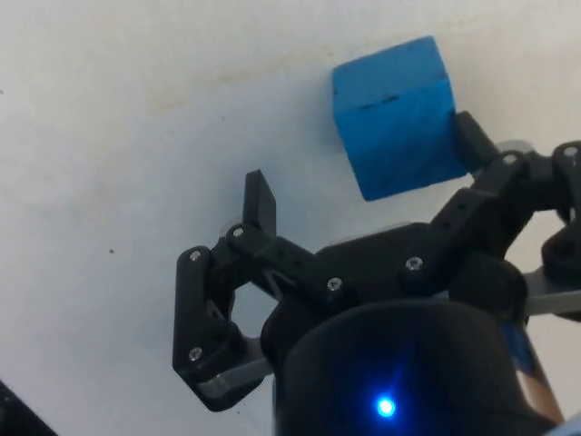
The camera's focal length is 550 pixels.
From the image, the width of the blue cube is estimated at 4.7 centimeters.
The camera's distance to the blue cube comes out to 22.3 centimeters.
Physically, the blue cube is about 6.8 centimeters in length.
